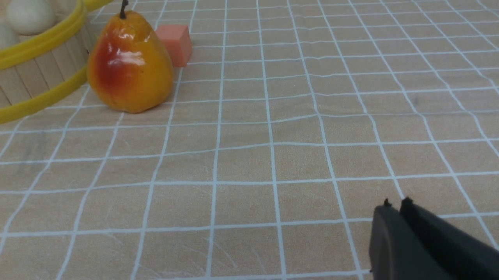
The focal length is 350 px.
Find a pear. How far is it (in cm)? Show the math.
Position in the image: (130, 75)
Opposite edges: (97, 95), (157, 37)
Size in the image = √((157 - 97)² + (95 - 37)²) = 83 px
Actual size ≈ 7.9 cm
Distance = focal length × actual size / size in the image = 350 × 7.9 / 83 = 33.3 cm
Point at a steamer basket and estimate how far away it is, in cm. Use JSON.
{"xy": [42, 62], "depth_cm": 35.1}
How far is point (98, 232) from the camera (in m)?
0.254
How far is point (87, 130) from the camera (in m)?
0.340
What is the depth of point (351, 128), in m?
0.329
